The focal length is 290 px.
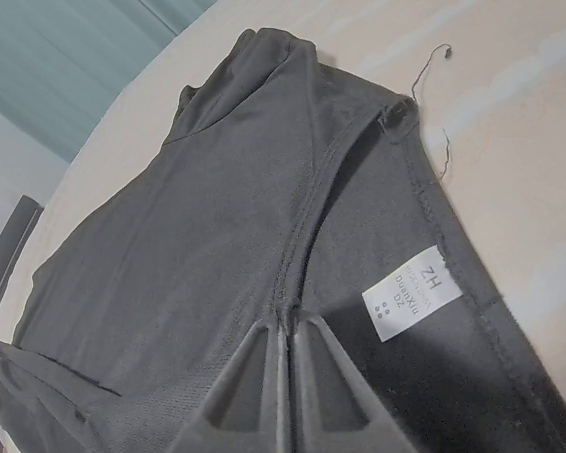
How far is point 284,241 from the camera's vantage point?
0.441ft

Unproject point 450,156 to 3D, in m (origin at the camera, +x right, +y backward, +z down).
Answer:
(0.069, -0.108, -0.026)

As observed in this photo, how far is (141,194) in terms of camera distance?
27.7cm

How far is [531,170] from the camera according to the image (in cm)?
8.4

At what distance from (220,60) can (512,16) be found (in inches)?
14.80

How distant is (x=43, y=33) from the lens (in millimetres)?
1239

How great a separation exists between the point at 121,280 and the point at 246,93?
0.600 feet

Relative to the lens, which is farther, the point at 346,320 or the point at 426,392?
the point at 346,320

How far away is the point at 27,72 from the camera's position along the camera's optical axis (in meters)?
1.439

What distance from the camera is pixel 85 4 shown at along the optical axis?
1.131 meters

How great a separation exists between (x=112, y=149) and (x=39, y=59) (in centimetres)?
171.7

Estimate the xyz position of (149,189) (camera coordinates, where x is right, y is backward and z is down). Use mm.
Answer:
(-129, -269, -32)

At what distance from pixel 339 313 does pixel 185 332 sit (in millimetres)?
84

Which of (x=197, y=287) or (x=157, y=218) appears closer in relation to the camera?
(x=197, y=287)

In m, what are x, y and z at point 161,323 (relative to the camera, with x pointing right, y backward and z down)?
(-0.068, -0.161, 0.056)

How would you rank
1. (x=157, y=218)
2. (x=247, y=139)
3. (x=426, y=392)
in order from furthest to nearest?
(x=157, y=218) → (x=247, y=139) → (x=426, y=392)

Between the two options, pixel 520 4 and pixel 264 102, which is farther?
pixel 264 102

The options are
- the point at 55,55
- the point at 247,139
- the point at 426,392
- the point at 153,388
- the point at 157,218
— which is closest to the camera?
the point at 426,392

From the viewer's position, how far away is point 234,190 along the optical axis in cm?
17.9

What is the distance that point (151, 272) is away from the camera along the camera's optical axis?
195 mm

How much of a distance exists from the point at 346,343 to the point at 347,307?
1.2 cm

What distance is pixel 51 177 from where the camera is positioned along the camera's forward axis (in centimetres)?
206.6

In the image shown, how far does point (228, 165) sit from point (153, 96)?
1.651 feet
